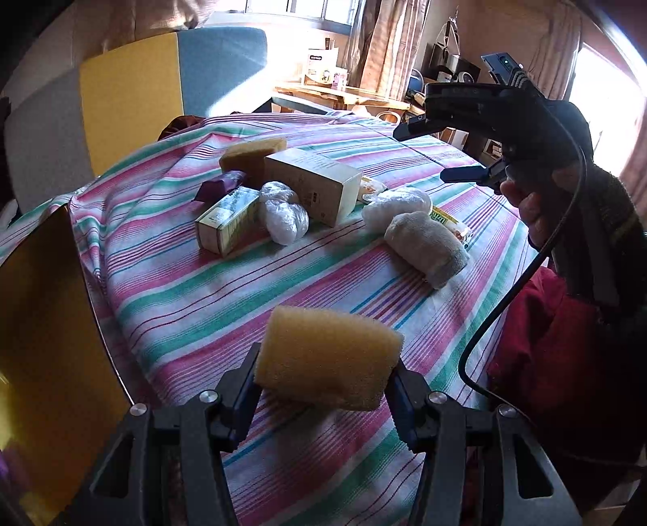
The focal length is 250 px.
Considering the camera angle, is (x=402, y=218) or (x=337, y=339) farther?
(x=402, y=218)

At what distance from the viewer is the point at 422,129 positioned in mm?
166

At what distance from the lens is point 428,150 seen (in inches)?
20.19

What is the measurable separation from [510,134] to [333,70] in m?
1.244

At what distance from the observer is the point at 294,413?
0.422 ft

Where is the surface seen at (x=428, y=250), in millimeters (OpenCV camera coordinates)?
(90, -27, 195)

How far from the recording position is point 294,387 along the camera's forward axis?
3.28 inches

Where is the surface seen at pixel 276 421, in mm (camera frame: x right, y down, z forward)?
(-25, 78, 124)

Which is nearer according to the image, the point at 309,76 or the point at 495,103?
the point at 495,103

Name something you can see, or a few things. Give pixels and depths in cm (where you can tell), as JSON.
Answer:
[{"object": "wooden side table", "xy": [344, 95], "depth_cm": 79.3}, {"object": "purple packet", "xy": [220, 186], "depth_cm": 22.4}, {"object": "striped tablecloth", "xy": [194, 300], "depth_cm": 16.9}, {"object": "rolled towel", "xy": [425, 247], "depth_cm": 19.6}, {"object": "red sleeve", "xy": [558, 356]}, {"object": "small green-and-white box", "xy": [229, 221], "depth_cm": 18.8}]

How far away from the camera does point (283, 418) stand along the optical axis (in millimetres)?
125

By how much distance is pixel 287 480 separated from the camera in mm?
102

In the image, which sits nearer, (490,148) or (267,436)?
(267,436)

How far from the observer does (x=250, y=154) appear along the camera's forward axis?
25.2cm

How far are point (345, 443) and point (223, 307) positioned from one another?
0.123 m

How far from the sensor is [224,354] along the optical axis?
14.5cm

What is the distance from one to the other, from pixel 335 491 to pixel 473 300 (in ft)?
0.657

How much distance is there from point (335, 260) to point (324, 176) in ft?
0.265
